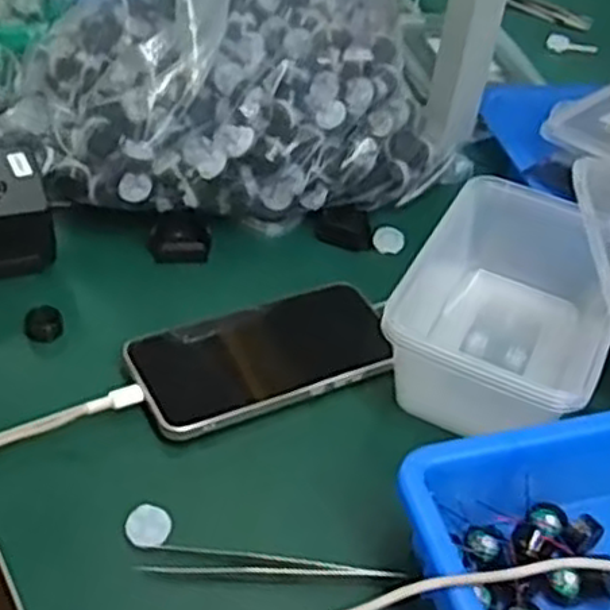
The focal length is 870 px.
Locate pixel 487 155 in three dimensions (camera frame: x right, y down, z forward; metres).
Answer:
(0.155, -0.126, 0.741)

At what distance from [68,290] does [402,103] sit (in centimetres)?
28.2

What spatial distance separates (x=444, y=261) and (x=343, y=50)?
179mm

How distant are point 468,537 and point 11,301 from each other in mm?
310

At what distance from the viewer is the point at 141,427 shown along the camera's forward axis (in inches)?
18.53

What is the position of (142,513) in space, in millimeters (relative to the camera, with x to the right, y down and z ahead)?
(-79, 102, 425)

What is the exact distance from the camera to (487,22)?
66.3 centimetres

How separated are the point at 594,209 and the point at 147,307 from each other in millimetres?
287

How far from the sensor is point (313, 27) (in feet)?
2.064

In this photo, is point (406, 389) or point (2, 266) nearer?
point (406, 389)

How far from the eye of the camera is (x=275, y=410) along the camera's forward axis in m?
0.489

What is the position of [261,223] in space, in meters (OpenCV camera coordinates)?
(-0.031, -0.058, 0.622)

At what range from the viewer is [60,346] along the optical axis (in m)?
0.527

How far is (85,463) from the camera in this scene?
18.07 inches

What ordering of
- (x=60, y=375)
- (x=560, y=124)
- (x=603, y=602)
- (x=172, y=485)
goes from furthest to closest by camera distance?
(x=560, y=124)
(x=60, y=375)
(x=172, y=485)
(x=603, y=602)

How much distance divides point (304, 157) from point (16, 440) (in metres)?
0.263

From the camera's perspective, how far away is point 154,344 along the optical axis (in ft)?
1.676

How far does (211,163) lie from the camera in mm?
572

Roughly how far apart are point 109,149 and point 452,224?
230mm

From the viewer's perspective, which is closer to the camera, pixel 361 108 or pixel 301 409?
pixel 301 409

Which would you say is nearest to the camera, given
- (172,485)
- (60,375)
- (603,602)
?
(603,602)

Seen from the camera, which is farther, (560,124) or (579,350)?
(560,124)

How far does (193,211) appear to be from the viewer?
597 mm
